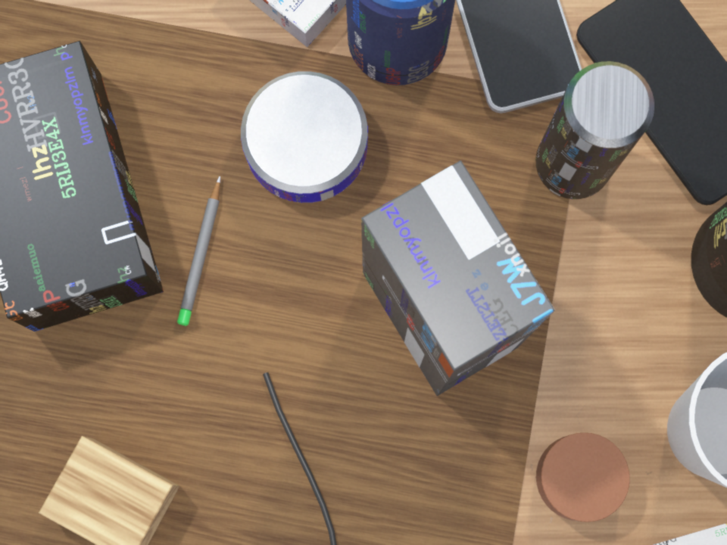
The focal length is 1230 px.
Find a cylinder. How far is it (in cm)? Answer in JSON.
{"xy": [582, 477], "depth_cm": 78.3}
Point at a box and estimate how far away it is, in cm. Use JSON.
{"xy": [66, 195], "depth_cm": 77.8}
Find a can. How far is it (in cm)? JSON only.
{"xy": [304, 136], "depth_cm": 81.6}
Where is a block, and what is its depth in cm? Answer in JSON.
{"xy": [108, 496], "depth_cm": 77.6}
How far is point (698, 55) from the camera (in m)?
0.85
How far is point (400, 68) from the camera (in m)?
0.82
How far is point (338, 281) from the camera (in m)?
0.83
